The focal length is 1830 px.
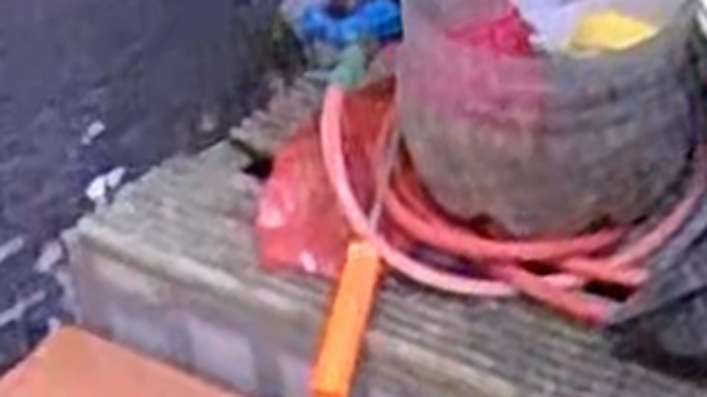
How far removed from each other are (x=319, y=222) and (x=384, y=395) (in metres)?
0.149

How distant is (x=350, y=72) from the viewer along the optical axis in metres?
1.577

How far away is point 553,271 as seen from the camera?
4.529 ft

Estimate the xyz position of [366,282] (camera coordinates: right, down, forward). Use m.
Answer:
(0.010, 0.065, 1.415)

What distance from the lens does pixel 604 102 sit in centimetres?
133.3

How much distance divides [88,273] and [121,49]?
0.193 meters

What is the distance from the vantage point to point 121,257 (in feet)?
5.009

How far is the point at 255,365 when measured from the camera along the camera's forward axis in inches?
57.84

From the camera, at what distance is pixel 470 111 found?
1.371 m

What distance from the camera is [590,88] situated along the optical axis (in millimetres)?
1327

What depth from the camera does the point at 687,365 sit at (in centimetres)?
128.9

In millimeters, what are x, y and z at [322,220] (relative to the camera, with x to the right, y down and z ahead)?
(-24, 17, 1450)

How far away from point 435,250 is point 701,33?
0.895 ft

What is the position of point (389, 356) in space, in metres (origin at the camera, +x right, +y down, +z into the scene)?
(0.027, 0.121, 1.394)

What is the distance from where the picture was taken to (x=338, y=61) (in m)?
1.575

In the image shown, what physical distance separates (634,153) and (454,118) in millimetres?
140
